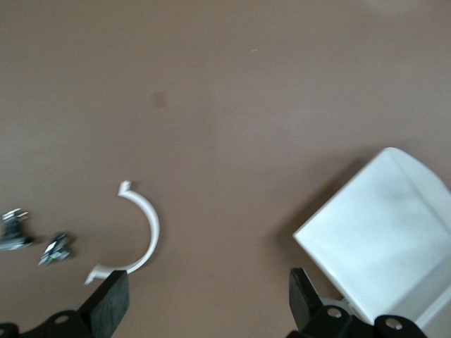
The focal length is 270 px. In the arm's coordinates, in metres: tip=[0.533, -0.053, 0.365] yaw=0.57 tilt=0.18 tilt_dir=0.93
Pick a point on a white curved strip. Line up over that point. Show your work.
White curved strip: at (101, 271)
Where the gripper would land: (191, 199)
Gap right in the picture ≈ -0.171 m
Gap up in the picture ≈ -0.127 m
Picture right, in the arm's axes = (cos(yaw), sin(yaw)) = (cos(0.57), sin(0.57)) = (0.842, 0.540)
Picture up, in the arm's axes = (-sin(yaw), cos(yaw)) = (-0.540, 0.842)
Move = gap right × picture right + gap up × picture up = -0.171 × (0.842, 0.540) + (-0.127) × (-0.540, 0.842) = (-0.075, -0.199) m
Target = tip + move = (0.533, -0.053) + (-0.075, -0.199) = (0.458, -0.252) m
Length of the move = √((-0.075)² + (-0.199)²) = 0.213 m
Lined up before moving (within 0.02 m)? 0.213 ≥ 0.02, so no
